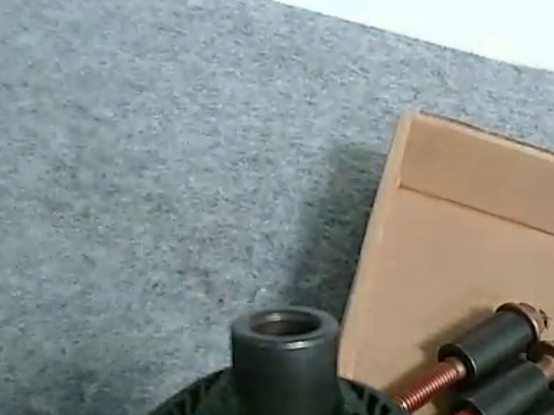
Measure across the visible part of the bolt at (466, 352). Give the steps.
Physical size ≈ 1.5 cm
Endpoints: (458, 340), (483, 375)
Size in pixels = √((483 − 458)² + (375 − 340)²) = 43 px
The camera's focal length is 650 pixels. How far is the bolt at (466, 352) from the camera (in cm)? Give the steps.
Distance from the camera = focal length × physical size ÷ size in pixels = 650 × 1.5 ÷ 43 = 22.7 cm
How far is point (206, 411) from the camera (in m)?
0.103
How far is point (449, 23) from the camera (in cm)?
42.1
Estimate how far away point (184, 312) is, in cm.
23.7
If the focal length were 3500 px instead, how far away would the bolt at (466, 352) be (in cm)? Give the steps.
Distance from the camera = focal length × physical size ÷ size in pixels = 3500 × 1.5 ÷ 43 = 122.1 cm
